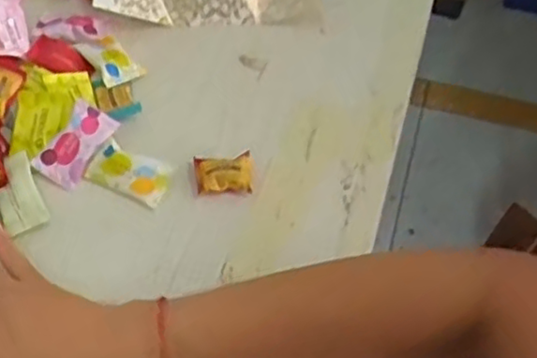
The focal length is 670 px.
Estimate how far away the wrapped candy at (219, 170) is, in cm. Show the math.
Edges: (194, 173), (253, 173)
True span ≈ 4.3 cm
Span in pixels = 253 - 194 = 59 px
Depth = focal length · true span / span in pixels = 670 · 4.3 / 59 = 48.8 cm
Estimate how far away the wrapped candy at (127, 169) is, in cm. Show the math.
Edges: (94, 156), (166, 192)
True span ≈ 5.9 cm
Span in pixels = √((166 - 94)² + (192 - 156)²) = 80 px
Depth = focal length · true span / span in pixels = 670 · 5.9 / 80 = 49.4 cm
